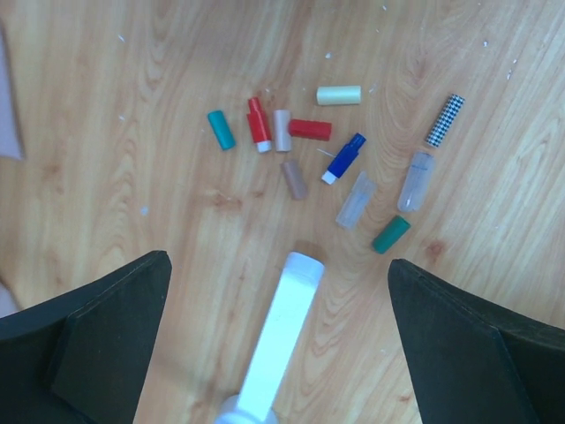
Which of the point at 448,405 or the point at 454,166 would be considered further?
the point at 454,166

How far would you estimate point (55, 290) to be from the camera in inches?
15.41

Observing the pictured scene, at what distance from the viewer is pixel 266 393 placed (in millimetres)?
324

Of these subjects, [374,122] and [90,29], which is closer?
[374,122]

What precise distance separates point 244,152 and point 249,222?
0.057m

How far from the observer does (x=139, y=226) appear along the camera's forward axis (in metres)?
0.348

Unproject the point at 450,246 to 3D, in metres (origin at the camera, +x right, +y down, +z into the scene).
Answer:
(0.123, 0.026, 0.279)

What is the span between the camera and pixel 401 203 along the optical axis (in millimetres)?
274

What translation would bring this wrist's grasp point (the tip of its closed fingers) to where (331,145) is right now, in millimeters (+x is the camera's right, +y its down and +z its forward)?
(39, -70, 138)

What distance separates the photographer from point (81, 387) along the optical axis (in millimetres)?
86

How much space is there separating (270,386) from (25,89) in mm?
350

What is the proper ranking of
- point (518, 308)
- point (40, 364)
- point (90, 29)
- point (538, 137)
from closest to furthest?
1. point (40, 364)
2. point (538, 137)
3. point (518, 308)
4. point (90, 29)

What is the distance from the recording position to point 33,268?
39.4 centimetres

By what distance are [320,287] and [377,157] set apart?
11.3 centimetres

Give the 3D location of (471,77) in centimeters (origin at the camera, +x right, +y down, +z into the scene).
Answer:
(12.6, -9.0, 25.4)

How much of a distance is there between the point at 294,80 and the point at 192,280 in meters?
0.193

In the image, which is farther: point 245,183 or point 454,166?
point 245,183

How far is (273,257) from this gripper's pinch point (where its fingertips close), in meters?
0.170

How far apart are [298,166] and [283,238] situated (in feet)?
0.201

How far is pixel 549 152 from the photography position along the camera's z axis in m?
0.251

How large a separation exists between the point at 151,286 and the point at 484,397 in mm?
102

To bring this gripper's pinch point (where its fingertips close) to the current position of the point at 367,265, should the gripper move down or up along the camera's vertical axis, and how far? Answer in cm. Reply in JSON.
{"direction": "down", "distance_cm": 2.2}

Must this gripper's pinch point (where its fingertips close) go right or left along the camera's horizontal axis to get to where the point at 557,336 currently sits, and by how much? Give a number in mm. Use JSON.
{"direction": "right", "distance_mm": 58}

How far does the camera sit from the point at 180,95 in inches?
12.26

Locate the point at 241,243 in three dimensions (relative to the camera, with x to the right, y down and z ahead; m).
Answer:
(-0.035, 0.027, 0.324)

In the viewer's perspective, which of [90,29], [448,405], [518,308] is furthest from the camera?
[90,29]

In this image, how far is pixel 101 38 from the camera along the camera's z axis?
0.319m
